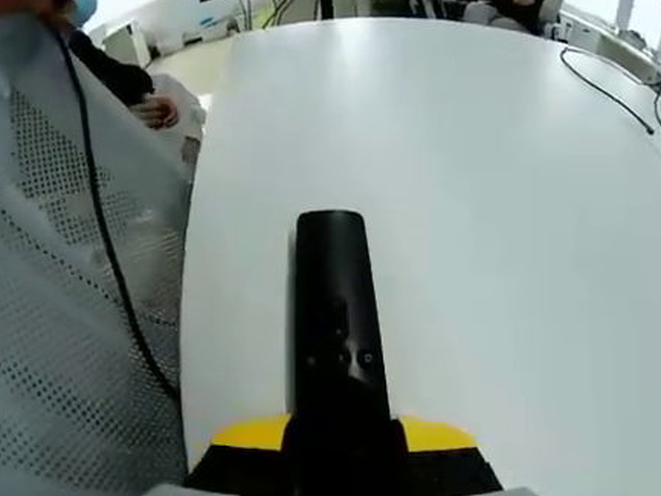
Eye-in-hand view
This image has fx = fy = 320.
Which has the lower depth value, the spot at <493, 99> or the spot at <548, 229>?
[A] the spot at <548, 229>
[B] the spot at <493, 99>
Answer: A
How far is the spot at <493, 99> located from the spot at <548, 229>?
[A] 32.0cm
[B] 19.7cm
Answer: B
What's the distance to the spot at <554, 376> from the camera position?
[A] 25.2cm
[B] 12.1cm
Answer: B
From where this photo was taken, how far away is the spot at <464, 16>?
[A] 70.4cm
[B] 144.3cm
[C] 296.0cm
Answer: B
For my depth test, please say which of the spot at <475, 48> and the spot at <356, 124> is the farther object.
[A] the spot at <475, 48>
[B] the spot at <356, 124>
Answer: A
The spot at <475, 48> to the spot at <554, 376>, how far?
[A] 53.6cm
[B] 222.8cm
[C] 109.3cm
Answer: A
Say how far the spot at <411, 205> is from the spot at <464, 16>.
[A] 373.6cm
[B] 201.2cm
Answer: B
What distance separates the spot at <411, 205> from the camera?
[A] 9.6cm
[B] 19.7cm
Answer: B
